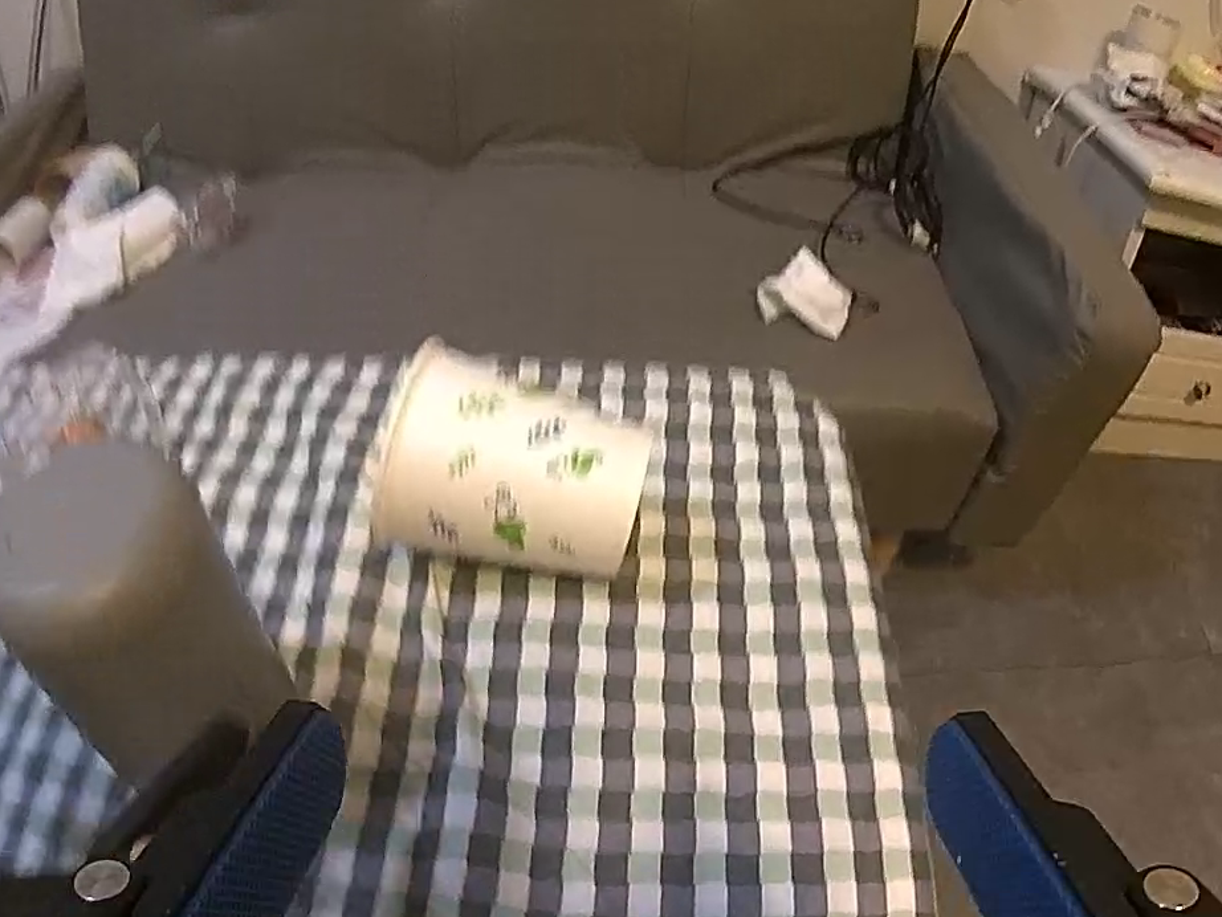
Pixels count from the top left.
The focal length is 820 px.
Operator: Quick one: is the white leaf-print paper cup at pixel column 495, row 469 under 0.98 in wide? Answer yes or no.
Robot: No
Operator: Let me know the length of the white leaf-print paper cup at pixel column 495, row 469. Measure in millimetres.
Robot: Around 83 mm
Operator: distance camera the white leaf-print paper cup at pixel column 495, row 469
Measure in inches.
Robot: Around 9.9 in
